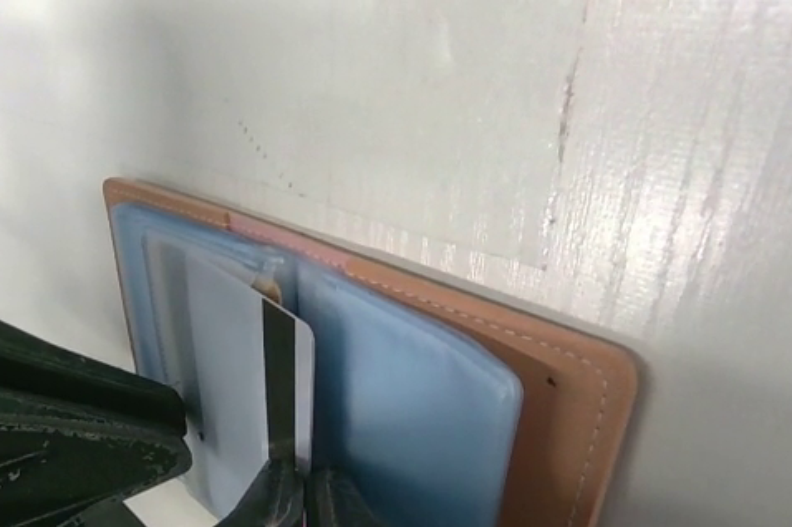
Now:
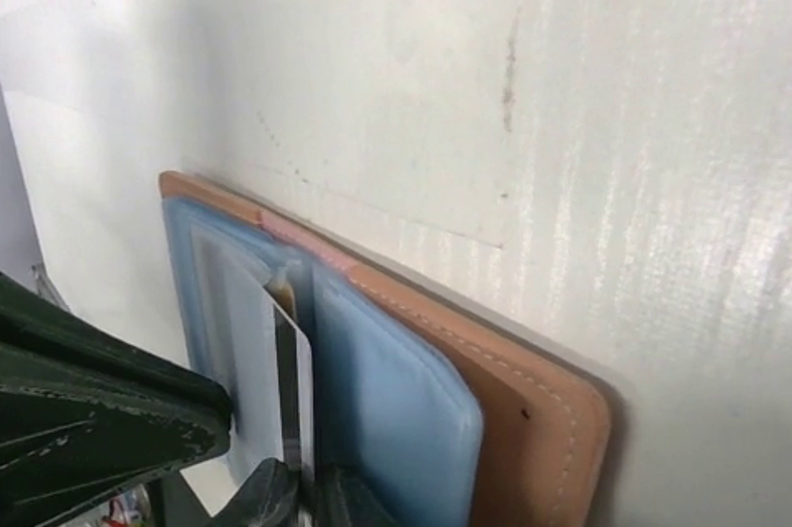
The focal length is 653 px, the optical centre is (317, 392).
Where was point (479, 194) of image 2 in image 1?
[522, 218]
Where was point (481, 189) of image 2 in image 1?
[524, 213]
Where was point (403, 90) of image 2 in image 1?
[432, 113]
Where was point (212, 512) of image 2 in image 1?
[156, 526]
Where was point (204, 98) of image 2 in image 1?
[162, 103]
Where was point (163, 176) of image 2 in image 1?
[107, 183]
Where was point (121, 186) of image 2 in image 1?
[35, 189]
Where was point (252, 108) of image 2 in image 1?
[230, 118]
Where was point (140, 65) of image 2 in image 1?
[68, 62]
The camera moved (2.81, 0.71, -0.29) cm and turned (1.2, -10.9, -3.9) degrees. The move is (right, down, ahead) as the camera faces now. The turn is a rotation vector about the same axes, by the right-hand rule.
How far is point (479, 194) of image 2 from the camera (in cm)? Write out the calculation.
Match in image 1: (522, 218)
Lens distortion: small
With the camera's turn undone = (522, 218) rotated by (-1.2, 10.9, 3.9) degrees = (680, 238)
Disparity in x = 680 - 479 = 201 px
Pixels from centre = 680 - 317 = 363 px
Depth = (focal length * move right - pixels from centre * move ahead) / disparity = (653 * 2.81 - 363 * (-0.29)) / 201 = (1834.93 - (-105.27)) / 201 = 1940.2 / 201 = 9.7 cm
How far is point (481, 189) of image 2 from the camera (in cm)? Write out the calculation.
Match in image 1: (524, 213)
Lens distortion: small
With the camera's turn undone = (524, 213) rotated by (-1.2, 10.9, 3.9) degrees = (682, 233)
Disparity in x = 682 - 481 = 201 px
Pixels from centre = 682 - 317 = 365 px
Depth = (focal length * move right - pixels from centre * move ahead) / disparity = (653 * 2.81 - 365 * (-0.29)) / 201 = (1834.93 - (-105.85)) / 201 = 1940.78 / 201 = 9.7 cm
